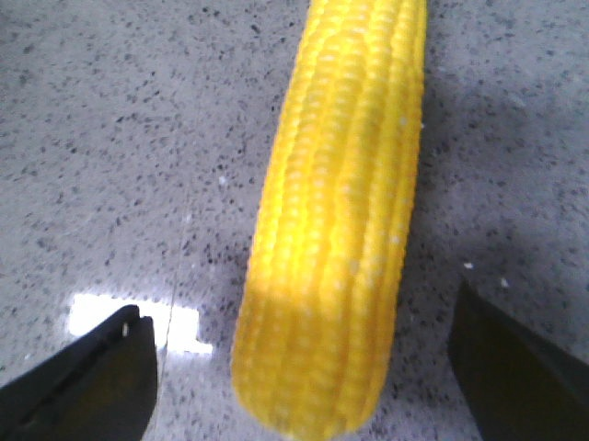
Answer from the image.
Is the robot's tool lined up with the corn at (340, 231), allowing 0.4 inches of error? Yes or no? No
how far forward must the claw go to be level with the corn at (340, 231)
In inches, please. 0.9 inches
